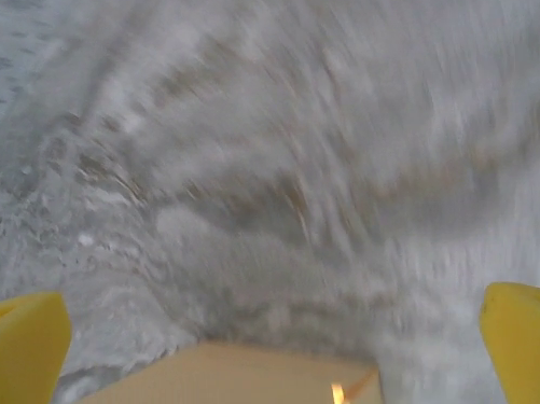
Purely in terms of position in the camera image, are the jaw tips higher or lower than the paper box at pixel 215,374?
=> higher
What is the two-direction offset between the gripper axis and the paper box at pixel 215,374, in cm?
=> 4 centimeters to the left and 17 centimeters down
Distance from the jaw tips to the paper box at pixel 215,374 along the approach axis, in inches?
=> 4 inches
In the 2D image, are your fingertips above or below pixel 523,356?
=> above
